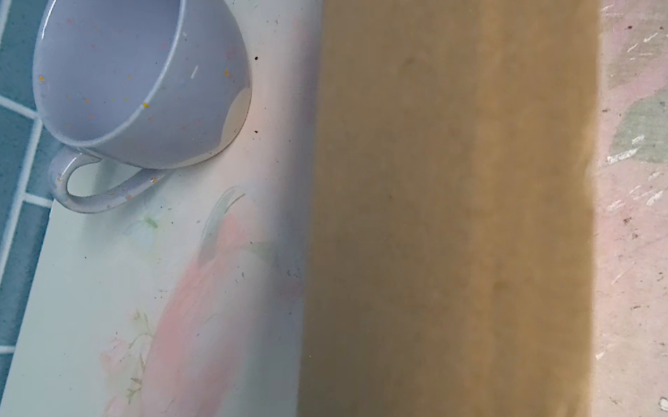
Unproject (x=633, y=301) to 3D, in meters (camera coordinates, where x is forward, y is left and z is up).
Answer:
(0.184, -0.130, -0.037)

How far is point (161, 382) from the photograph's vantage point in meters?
0.324

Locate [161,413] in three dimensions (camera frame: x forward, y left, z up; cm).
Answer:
(31.7, 11.1, -12.8)

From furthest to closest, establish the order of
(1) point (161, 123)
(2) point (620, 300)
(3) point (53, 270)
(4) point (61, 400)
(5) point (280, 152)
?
1. (3) point (53, 270)
2. (4) point (61, 400)
3. (5) point (280, 152)
4. (1) point (161, 123)
5. (2) point (620, 300)

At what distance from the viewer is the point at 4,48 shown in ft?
1.395

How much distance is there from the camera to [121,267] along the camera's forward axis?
373mm

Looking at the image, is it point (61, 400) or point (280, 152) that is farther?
point (61, 400)

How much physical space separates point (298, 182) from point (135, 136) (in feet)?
0.285

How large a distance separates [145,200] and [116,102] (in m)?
0.072

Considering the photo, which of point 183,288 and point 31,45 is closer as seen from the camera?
point 183,288

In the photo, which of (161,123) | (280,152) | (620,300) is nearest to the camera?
(620,300)

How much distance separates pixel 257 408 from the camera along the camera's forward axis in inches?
10.90

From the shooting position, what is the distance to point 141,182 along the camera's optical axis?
33.5 centimetres

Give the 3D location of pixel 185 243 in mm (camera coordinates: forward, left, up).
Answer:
(342, 97, -26)

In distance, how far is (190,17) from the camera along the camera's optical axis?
25.9cm

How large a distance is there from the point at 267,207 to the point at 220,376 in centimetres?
10.2

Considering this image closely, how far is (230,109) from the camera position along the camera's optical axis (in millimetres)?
295

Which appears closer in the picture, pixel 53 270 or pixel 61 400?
pixel 61 400

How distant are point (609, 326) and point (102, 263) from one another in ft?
1.159

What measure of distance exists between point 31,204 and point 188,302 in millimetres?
200

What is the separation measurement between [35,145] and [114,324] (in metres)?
0.168

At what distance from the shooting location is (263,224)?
30.7cm

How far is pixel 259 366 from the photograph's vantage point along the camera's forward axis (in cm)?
28.3
